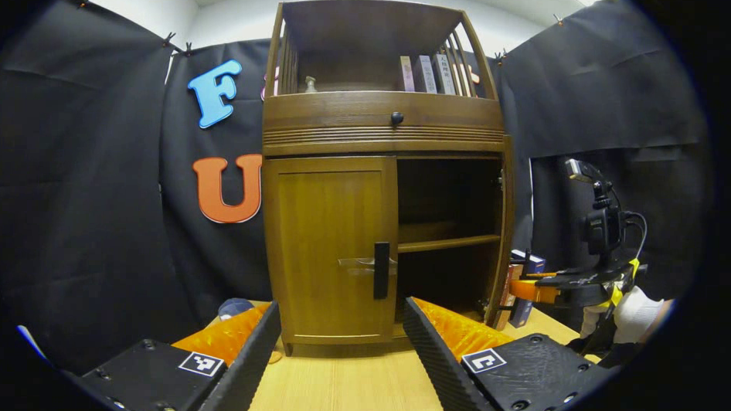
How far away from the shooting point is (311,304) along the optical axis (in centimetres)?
49.6

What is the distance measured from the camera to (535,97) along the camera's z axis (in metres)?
0.90

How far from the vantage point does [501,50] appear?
3.383ft

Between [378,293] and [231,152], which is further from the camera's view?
[231,152]

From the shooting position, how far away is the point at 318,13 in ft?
1.65

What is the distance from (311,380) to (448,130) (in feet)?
2.33

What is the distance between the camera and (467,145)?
480 millimetres

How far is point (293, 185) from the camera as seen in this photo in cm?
45.9

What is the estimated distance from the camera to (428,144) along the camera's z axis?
0.47m

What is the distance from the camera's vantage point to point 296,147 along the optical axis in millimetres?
448

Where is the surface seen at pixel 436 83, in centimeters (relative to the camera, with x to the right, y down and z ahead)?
(24.3, -44.8, 69.4)

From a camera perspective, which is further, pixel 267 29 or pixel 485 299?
pixel 267 29

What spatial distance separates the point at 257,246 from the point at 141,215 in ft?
1.59

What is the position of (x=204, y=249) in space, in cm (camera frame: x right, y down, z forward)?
(-65.1, 21.5, 84.1)

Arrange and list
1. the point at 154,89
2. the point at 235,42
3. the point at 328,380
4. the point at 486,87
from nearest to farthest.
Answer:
1. the point at 328,380
2. the point at 486,87
3. the point at 154,89
4. the point at 235,42

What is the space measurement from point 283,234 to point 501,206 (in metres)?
0.48

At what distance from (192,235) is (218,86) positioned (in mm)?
726

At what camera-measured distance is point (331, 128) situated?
1.487 ft

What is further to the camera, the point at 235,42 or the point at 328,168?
the point at 235,42

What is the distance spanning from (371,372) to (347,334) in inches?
5.43

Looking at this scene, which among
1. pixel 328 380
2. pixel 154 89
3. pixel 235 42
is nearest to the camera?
pixel 328 380

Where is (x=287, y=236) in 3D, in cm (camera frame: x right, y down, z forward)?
(-15.3, 7.0, 47.1)

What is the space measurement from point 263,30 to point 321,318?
1.34 m
